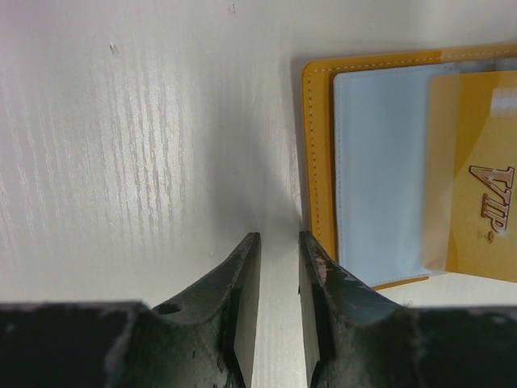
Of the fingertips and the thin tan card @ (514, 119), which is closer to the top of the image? The thin tan card @ (514, 119)
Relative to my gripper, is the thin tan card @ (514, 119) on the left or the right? Right
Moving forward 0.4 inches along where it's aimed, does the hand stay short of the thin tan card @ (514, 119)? Yes
